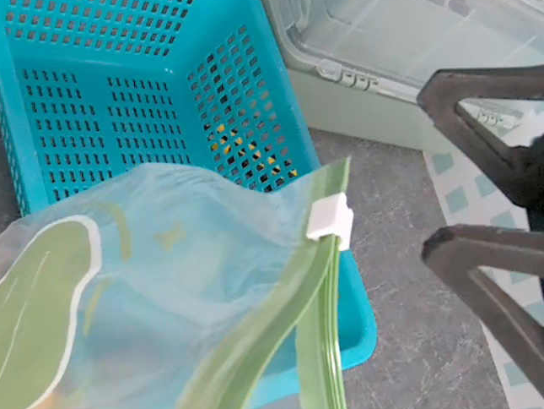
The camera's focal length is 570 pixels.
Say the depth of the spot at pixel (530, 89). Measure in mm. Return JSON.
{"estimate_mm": 227}

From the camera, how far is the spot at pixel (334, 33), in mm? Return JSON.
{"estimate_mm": 548}

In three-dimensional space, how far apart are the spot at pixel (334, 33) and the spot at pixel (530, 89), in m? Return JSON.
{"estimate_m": 0.339}

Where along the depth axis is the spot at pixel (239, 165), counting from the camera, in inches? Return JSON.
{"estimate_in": 21.6}

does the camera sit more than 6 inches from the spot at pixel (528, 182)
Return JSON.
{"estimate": true}

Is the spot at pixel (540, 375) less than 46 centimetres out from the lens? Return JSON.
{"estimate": true}

